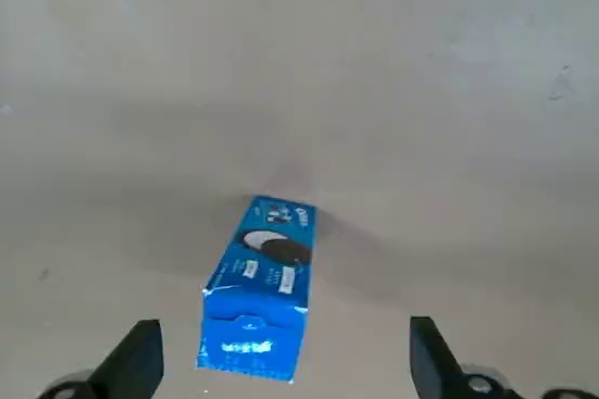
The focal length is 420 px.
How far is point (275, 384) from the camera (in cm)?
45.6
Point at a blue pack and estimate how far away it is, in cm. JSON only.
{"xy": [259, 286], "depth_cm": 25.0}
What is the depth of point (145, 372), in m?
0.126
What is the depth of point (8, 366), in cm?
46.6
